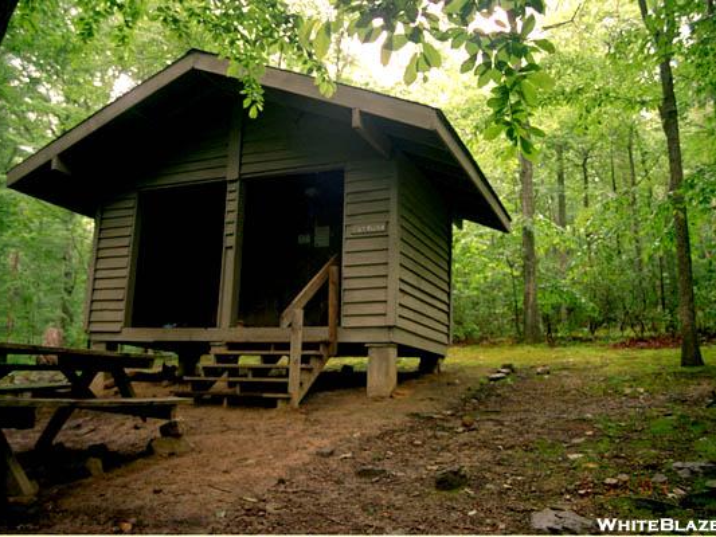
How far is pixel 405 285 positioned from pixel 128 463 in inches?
178

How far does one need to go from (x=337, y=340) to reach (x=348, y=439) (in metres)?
2.28

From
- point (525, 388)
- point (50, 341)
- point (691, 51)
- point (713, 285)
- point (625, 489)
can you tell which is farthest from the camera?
point (713, 285)

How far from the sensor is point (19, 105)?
1572 cm

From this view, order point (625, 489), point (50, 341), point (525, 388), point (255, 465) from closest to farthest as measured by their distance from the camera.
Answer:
point (625, 489) < point (255, 465) < point (525, 388) < point (50, 341)

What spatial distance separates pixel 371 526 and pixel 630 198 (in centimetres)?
852

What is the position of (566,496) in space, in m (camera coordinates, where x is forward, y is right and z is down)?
(3.63, 1.48, 1.62)

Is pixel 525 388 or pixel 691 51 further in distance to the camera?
pixel 525 388

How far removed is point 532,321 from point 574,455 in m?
10.3

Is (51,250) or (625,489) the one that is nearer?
(625,489)

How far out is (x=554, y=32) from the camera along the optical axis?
15027 mm

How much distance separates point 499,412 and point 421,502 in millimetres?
3276

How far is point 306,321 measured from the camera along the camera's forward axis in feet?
35.6

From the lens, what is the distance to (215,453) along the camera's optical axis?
5.04 meters

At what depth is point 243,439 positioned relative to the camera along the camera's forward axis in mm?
5514

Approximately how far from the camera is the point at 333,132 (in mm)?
8273

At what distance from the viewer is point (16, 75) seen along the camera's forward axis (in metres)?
16.1

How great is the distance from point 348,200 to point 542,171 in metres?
16.6

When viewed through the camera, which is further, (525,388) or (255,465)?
(525,388)

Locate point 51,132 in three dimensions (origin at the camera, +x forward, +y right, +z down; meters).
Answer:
(19.85, -11.69, -5.21)

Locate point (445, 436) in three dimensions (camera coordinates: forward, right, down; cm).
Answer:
(564, 96, 185)

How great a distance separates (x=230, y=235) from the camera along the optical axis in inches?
337

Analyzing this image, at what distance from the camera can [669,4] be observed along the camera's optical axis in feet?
16.5
